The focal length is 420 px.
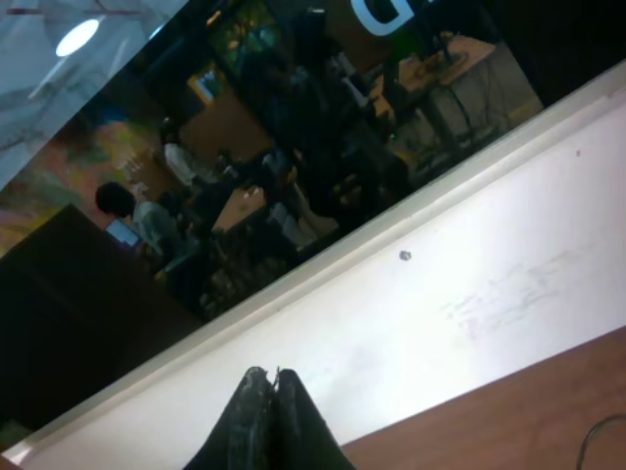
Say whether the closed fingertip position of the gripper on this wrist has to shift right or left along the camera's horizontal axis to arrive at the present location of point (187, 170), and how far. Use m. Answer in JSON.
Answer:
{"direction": "left", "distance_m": 0.203}

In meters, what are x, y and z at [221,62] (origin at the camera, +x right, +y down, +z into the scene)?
(-0.139, -0.260, 0.625)

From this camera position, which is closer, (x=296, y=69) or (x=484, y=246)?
(x=296, y=69)

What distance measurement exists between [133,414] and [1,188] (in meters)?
0.533

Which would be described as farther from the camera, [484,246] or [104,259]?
[104,259]

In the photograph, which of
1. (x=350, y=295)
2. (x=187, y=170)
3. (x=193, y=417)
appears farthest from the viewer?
(x=193, y=417)

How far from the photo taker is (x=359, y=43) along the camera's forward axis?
23.99 inches

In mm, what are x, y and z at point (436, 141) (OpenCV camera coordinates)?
(186, -142, 664)

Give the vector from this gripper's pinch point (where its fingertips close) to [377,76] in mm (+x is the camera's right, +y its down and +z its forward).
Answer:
(102, -266, 532)

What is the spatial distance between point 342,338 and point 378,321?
75 mm

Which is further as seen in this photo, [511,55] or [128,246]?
[128,246]

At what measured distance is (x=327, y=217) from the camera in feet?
2.368

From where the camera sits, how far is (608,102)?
1.991 feet

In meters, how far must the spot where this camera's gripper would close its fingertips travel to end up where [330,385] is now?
0.786

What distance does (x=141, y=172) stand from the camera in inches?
27.47

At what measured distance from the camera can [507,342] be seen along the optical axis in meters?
0.780

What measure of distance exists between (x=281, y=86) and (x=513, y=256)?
453mm

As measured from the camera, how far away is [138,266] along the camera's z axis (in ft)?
2.536

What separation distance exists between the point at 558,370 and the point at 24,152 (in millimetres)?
1000

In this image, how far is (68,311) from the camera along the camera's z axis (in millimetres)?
822

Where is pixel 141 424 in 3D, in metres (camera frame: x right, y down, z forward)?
(-0.378, 0.418, 0.898)

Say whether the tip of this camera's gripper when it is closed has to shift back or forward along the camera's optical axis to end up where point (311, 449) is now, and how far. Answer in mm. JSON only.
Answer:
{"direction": "back", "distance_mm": 35}

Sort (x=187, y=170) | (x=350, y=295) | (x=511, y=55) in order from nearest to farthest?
(x=511, y=55)
(x=187, y=170)
(x=350, y=295)

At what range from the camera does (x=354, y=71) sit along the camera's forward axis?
24.61 inches

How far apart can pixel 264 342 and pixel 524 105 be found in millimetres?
576

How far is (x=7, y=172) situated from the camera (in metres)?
0.698

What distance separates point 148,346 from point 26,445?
1.555 ft
